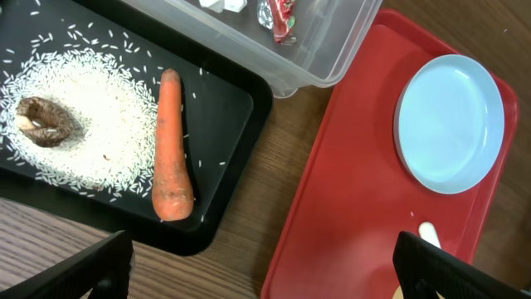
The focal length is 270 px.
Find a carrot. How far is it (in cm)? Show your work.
Pixel: (172, 198)
Endpoints: (172, 70), (172, 220)
Span in the image = 220 - 70 = 150 px
Actual span ≈ 14.5 cm
Depth = focal length × actual span / span in the image = 270 × 14.5 / 150 = 26.1 cm
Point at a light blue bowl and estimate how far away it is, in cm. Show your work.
Pixel: (449, 115)
Endpoints: (421, 182), (480, 64)
Span in the image = √((480 - 421)² + (182 - 64)²) = 132 px
Actual span ≈ 18.1 cm
Depth = focal length × actual span / span in the image = 270 × 18.1 / 132 = 37.0 cm
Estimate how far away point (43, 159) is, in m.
0.25
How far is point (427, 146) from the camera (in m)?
0.37
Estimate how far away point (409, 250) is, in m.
0.09
